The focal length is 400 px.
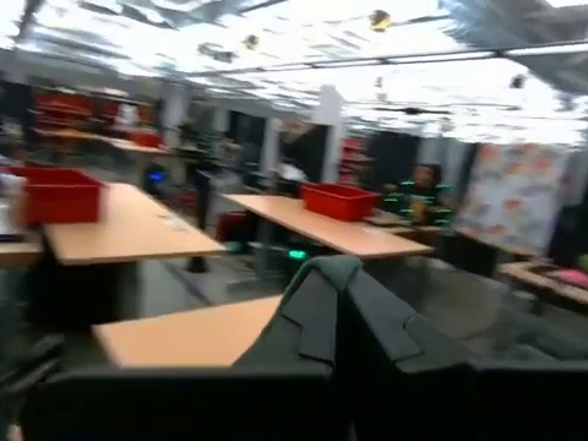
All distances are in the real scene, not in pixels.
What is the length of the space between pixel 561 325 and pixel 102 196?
3025 millimetres

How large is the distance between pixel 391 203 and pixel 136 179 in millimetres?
3558

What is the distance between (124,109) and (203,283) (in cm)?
324.7

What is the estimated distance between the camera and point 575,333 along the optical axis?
2544 mm

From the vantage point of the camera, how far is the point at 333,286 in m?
0.093

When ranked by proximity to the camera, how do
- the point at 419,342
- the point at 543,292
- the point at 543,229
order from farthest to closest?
the point at 543,229
the point at 543,292
the point at 419,342

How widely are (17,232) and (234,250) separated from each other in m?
2.918

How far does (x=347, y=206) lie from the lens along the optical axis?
348.4cm

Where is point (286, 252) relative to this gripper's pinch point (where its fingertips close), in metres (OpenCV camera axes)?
(-0.088, 0.302, 3.857)

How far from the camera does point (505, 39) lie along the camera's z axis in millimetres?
3850

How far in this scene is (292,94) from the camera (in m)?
5.694

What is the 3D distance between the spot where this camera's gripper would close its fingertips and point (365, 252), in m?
2.604

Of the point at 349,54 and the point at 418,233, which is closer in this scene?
the point at 418,233

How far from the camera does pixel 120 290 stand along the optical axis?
238.9cm

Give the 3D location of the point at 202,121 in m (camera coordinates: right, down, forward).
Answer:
(-1.333, -1.440, 5.834)

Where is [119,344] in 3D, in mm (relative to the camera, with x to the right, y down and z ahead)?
(-462, 329, 1051)

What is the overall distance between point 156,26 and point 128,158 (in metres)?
1.811

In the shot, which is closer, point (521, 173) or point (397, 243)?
point (397, 243)

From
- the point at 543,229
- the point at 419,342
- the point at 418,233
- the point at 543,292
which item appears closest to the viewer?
the point at 419,342

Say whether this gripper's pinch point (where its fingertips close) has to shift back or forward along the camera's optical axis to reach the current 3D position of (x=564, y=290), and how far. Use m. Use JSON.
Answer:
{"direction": "forward", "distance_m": 2.316}

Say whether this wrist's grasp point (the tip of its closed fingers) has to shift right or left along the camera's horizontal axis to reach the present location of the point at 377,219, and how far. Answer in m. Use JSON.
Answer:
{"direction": "right", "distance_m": 0.759}

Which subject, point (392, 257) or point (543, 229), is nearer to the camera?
point (392, 257)

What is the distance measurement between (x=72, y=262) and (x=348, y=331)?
188.8 centimetres

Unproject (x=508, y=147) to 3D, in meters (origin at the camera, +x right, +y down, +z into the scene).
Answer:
(2.661, -0.902, 4.958)

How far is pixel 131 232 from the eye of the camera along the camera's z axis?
2219 mm

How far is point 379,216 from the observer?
3794mm

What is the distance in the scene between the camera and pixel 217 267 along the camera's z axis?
13.947ft
